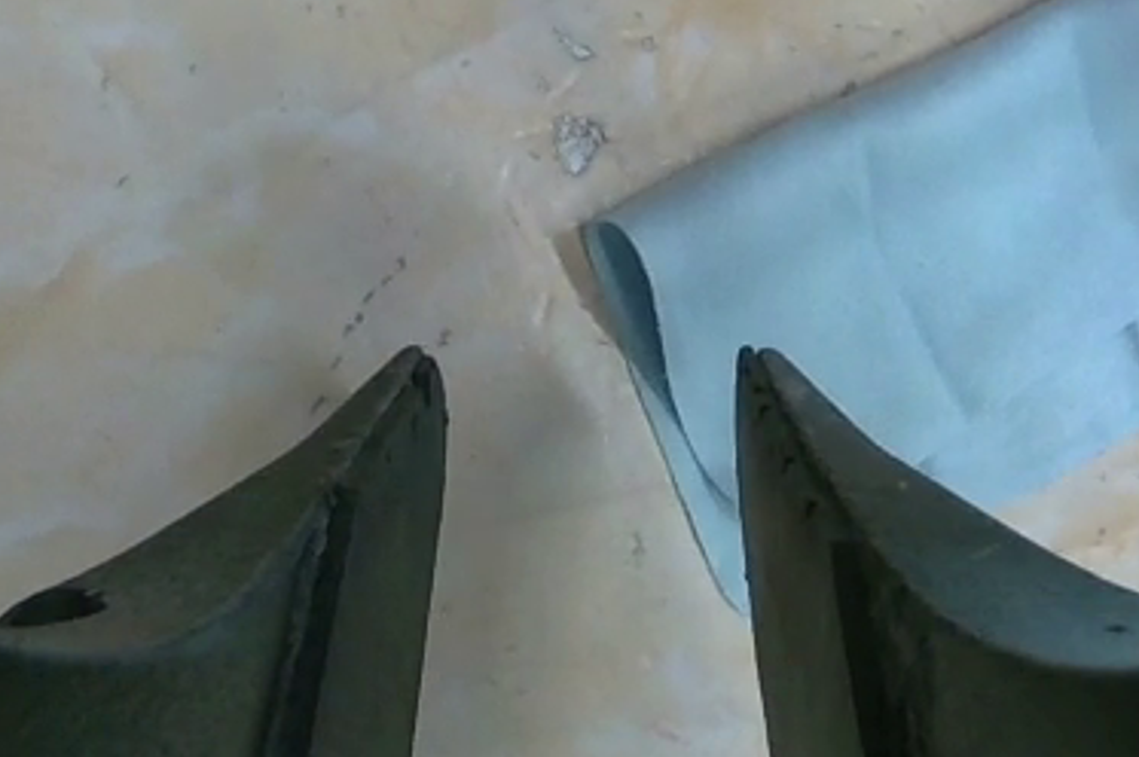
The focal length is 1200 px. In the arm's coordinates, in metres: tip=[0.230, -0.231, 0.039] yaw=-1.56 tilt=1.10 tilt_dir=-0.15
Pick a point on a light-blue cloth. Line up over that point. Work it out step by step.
Light-blue cloth: at (1033, 242)
Going straight down, the gripper lands at: (540, 394)
Error right in the picture ~ 0.085 m
Error up in the picture ~ 0.026 m
Picture right, in the arm's axes = (cos(yaw), sin(yaw)) = (cos(-1.56), sin(-1.56)) = (0.011, -1.000)
Picture up, in the arm's axes = (-sin(yaw), cos(yaw)) = (1.000, 0.011)
Move = error right * picture right + error up * picture up = 0.085 * (0.011, -1.000) + 0.026 * (1.000, 0.011) = (0.027, -0.085) m
Goal = tip + move = (0.230, -0.231) + (0.027, -0.085) = (0.257, -0.316) m
Length of the move = sqrt(0.027**2 + (-0.085)**2) = 0.089 m
Lined up already (within 0.02 m)? 0.089 >= 0.02, so no
